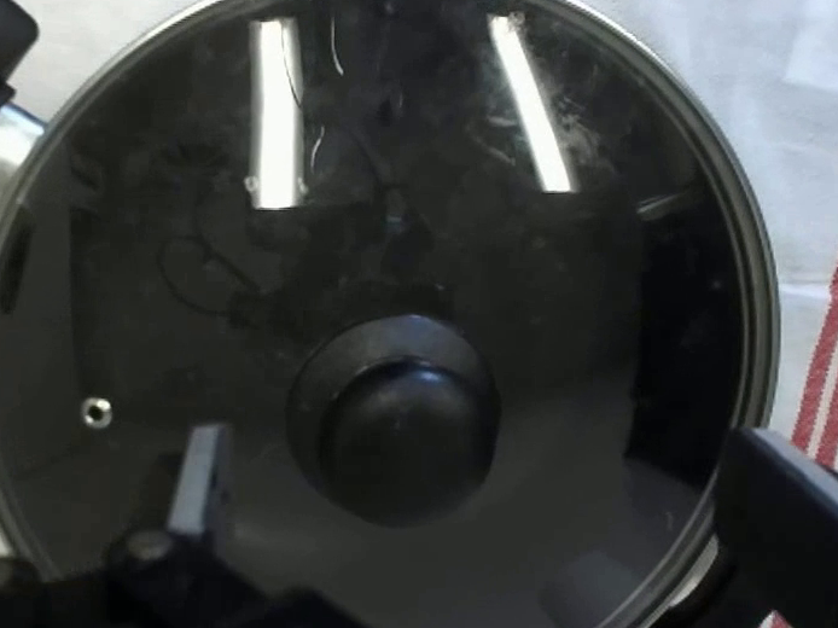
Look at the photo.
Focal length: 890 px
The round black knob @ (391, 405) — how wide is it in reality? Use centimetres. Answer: 5.1 centimetres
